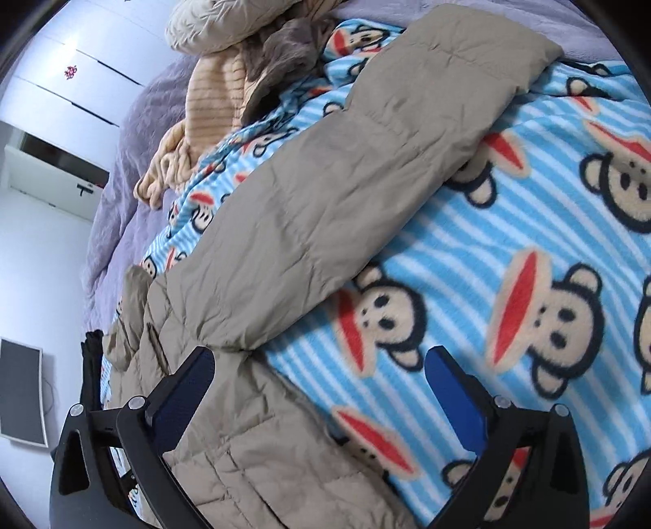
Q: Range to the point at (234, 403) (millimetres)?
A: ~190 mm
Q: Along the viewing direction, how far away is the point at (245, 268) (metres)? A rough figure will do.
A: ~0.22 m
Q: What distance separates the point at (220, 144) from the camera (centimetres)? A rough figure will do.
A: ~39 cm
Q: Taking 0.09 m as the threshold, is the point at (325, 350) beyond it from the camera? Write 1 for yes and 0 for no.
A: 1
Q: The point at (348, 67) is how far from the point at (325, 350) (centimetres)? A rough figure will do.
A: ~30 cm
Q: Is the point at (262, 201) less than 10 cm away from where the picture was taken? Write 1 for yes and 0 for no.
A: 0
